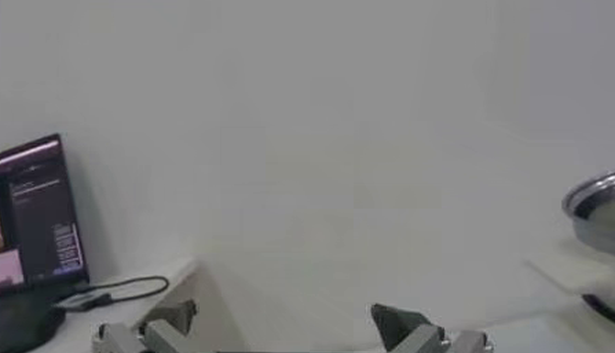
How far into the scene is the point at x=456, y=46, counting from the camera?
Options: 201 mm | 446 mm | 663 mm | 300 mm
Answer:
663 mm
Compute the depth difference, the point at x=58, y=92 minus the point at x=513, y=52.
Options: 30 mm | 108 mm | 71 mm | 46 mm
Answer:
108 mm
Which is farther away in this picture, the point at x=108, y=309 or the point at x=299, y=62?
Options: the point at x=108, y=309 | the point at x=299, y=62
Answer:
the point at x=299, y=62
camera to the point at x=202, y=66 distance pls
Options: 6042 mm | 2971 mm | 718 mm | 1461 mm
Answer:
718 mm
How much distance lies between the point at x=268, y=271 and the point at x=456, y=46, point to point?
Options: 432 mm | 265 mm
Answer:
432 mm
Where along the depth axis is the point at x=268, y=271, counting from the camera?
Options: 717 mm | 510 mm
Answer:
717 mm
So how far is the point at x=202, y=66 from the point at x=58, y=92?
Options: 1038 mm | 272 mm | 139 mm | 531 mm
Answer:
272 mm
distance from the point at x=513, y=52 to the point at x=299, y=62?
Options: 566 mm | 298 mm
Answer:
298 mm
